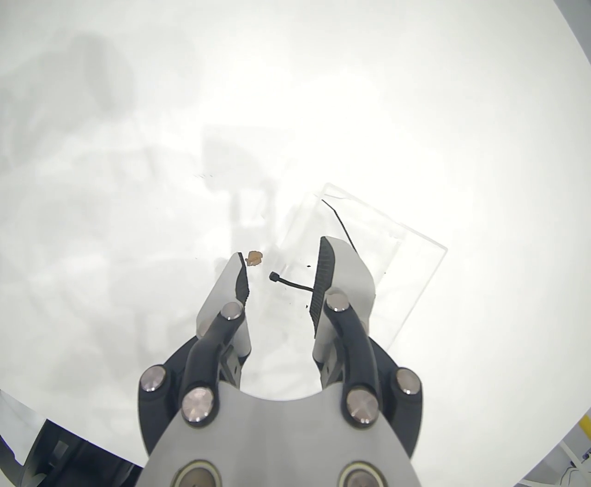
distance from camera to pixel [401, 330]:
21 centimetres
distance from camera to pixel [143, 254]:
17 centimetres
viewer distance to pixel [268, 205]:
17 centimetres
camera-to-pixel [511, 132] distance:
19 centimetres
